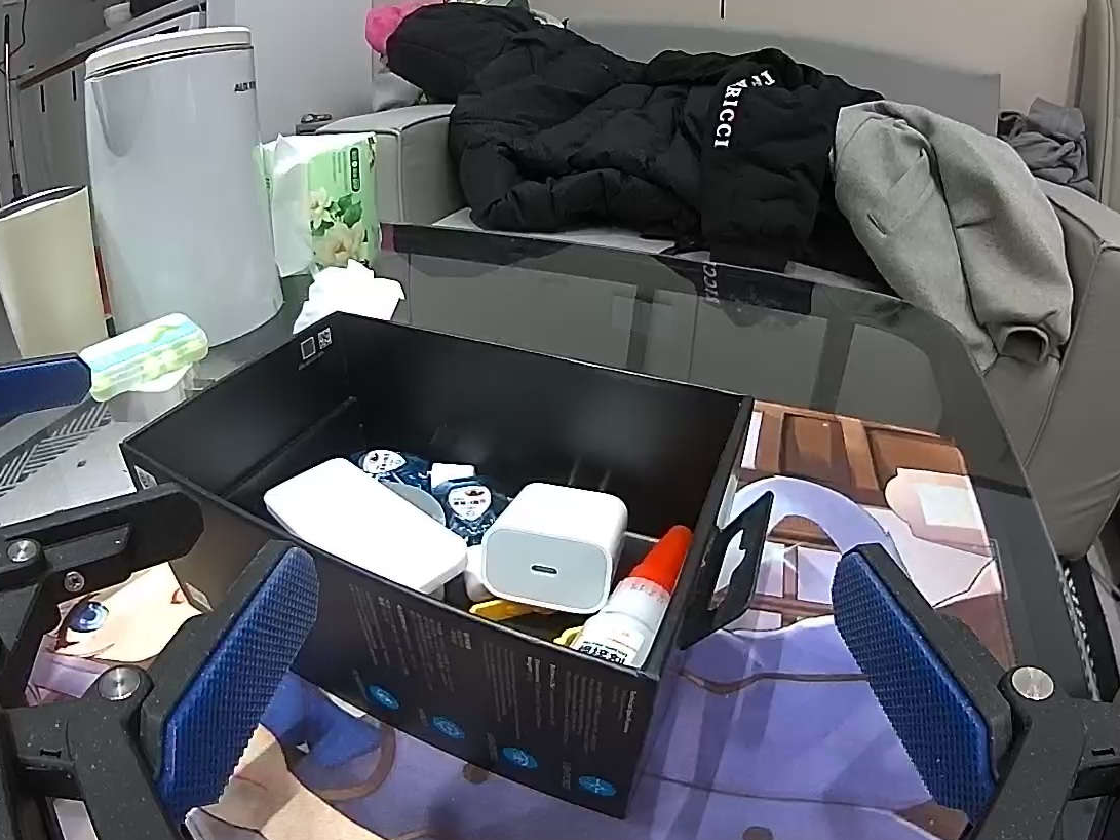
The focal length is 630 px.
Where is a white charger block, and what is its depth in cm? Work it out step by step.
Position in the image: (554, 545)
Edge pixels: (488, 531), (617, 560)
Size in the image = √((617 - 488)² + (560 - 531)²) = 132 px
Actual size ≈ 4.2 cm
Distance = focal length · actual size / size in the image = 630 · 4.2 / 132 = 20.0 cm
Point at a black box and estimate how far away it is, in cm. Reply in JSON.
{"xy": [537, 713], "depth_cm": 12.5}
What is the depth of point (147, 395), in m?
0.299
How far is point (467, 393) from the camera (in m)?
0.241
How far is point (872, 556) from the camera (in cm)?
9.7
